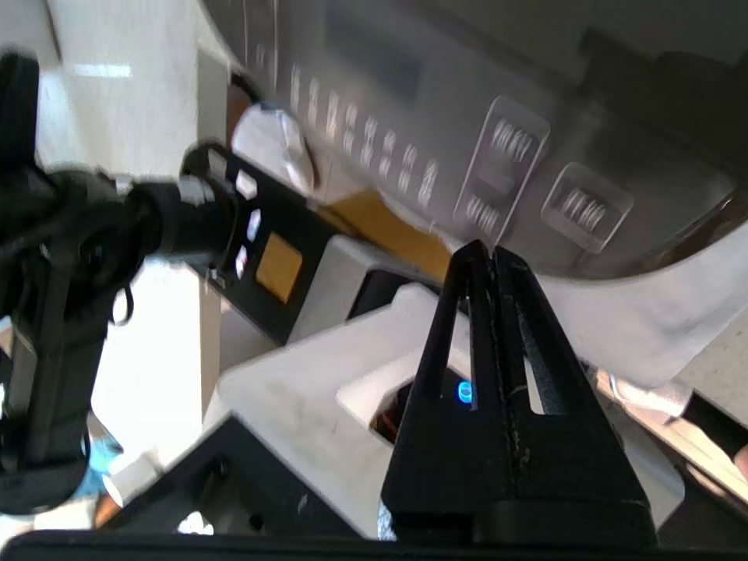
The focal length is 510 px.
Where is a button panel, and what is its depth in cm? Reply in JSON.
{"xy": [502, 168], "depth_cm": 15.3}
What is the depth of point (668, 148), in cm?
12.4
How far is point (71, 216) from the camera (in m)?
0.404
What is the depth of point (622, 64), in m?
0.121
